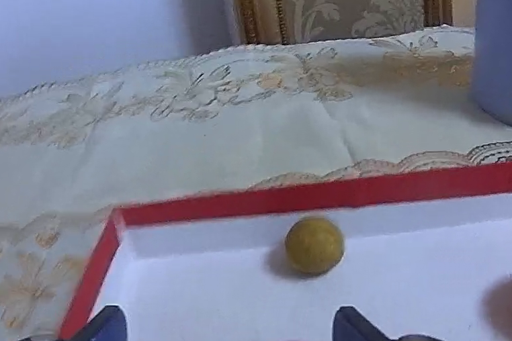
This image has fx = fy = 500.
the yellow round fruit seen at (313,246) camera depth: 9 inches
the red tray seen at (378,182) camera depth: 10 inches
